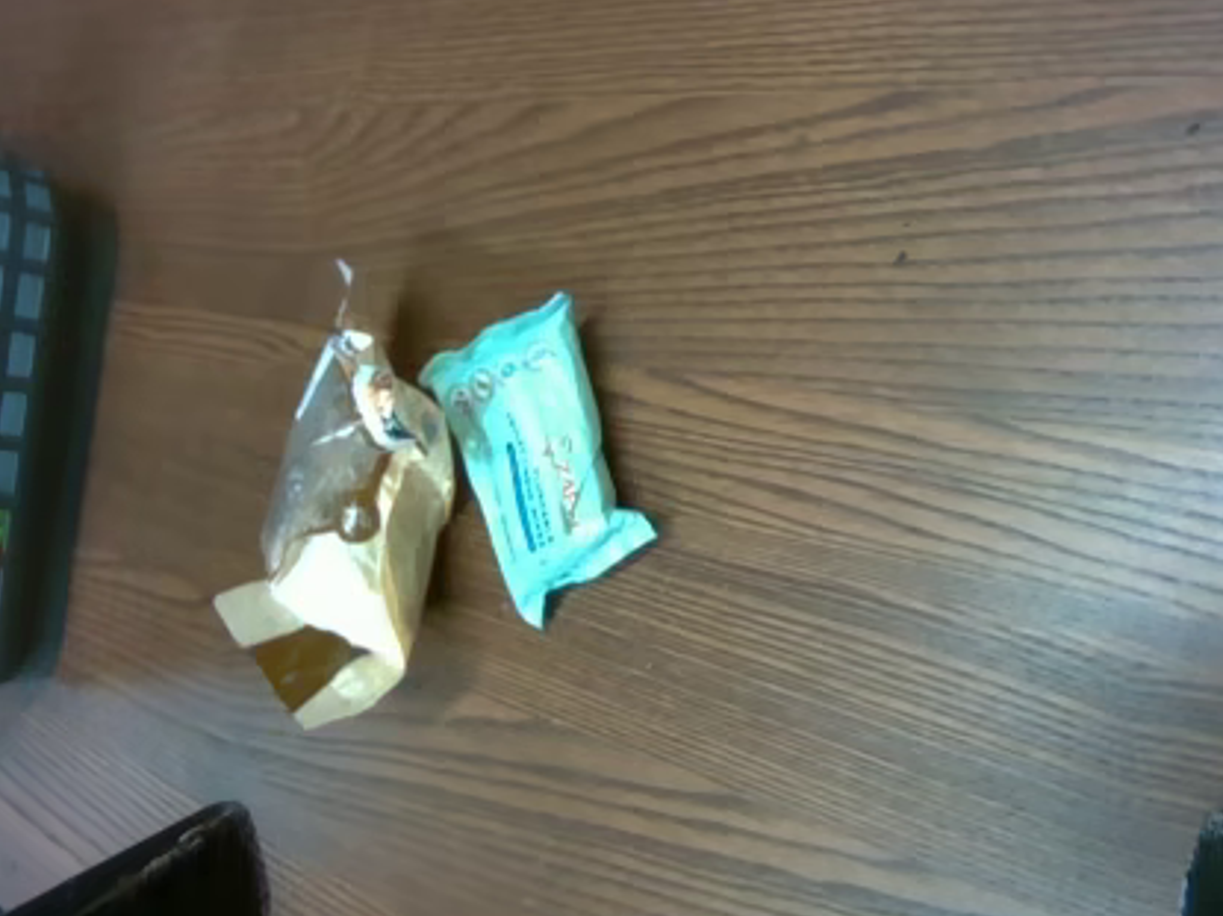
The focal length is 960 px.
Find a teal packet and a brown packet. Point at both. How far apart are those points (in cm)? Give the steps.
Teal packet: pixel (508, 384), depth ≈ 41.2 cm
Brown packet: pixel (325, 619), depth ≈ 41.9 cm
Offset across the image ≈ 13.1 cm
Depth offset = 41.9 − 41.2 = 0.7 cm
Total distance = √(offset across the image² + depth offset²) = √(13.1² + 0.7²) = 13.1 cm
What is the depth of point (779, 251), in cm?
39.0
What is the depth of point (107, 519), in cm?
62.0
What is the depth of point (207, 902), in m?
0.086
